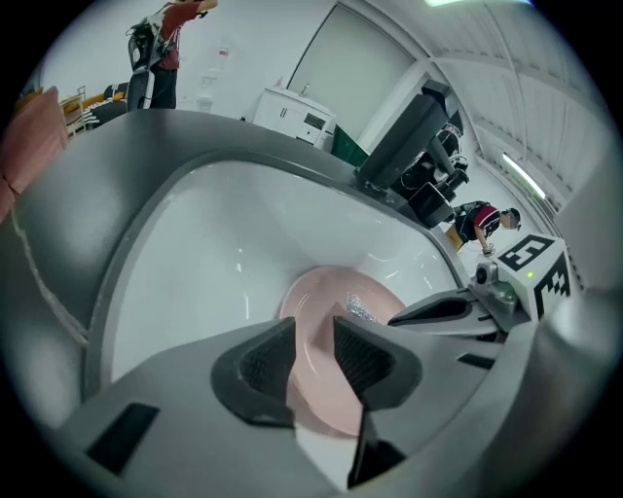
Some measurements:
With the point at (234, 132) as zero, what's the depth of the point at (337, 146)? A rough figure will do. 182 cm
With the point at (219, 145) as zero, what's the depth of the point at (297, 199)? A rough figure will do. 6 cm
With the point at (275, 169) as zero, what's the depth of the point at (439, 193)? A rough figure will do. 10 cm
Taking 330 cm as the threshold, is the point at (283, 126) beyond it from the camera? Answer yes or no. no
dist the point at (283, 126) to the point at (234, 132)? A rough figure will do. 216 cm
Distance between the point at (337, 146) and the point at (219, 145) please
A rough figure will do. 238 cm
